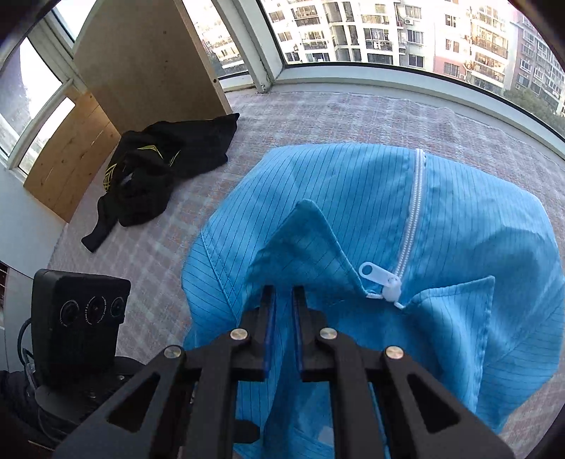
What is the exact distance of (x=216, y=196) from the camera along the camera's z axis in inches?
11.20

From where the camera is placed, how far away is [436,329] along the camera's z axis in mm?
90

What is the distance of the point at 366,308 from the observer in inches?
4.77

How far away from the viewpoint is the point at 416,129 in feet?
0.751

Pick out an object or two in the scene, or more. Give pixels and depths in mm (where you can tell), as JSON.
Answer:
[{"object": "black garment", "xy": [159, 169], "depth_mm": 302}, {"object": "checked mat", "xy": [317, 117], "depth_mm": 291}, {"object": "blue jacket", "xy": [353, 197]}]

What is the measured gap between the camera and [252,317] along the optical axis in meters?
0.092

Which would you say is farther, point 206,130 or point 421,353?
point 206,130

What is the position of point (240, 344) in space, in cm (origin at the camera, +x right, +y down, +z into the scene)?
(-1.6, 4.0, 7.2)

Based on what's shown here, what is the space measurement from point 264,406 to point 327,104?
1.240 ft

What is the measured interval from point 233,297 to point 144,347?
21.5 centimetres

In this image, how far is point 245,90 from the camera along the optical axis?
397 mm

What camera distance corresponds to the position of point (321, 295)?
123 millimetres

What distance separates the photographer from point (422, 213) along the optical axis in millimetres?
123

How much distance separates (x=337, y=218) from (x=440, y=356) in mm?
112

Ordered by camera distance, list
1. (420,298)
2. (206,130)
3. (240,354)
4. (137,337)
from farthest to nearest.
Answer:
(206,130) > (137,337) > (420,298) > (240,354)

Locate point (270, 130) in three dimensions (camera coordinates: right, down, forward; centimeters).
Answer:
(-2.0, -16.2, 31.0)

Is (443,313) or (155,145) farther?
(155,145)

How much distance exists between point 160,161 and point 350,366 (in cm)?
36.6
